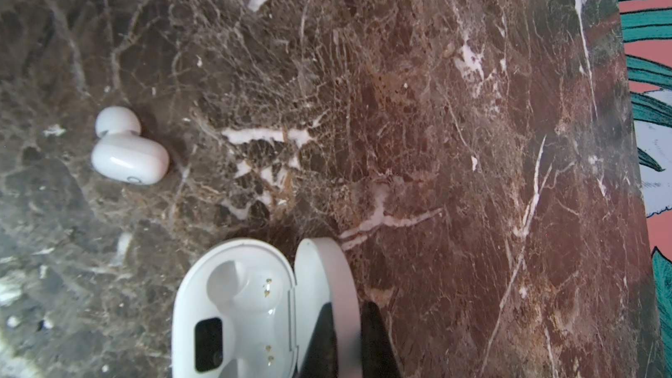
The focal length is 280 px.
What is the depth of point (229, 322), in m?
0.10
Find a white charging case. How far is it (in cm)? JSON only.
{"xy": [242, 286], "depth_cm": 10.1}
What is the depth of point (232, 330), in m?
0.10
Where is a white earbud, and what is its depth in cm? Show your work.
Pixel: (129, 158)
Edges: (126, 181), (135, 116)
Size in the image = sqrt((135 - 126)^2 + (181 - 116)^2) = 66 px
True size: about 2.2 cm
Distance from the camera = focal length * true size / size in the image = 280 * 2.2 / 66 = 9.3 cm
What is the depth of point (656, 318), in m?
0.31
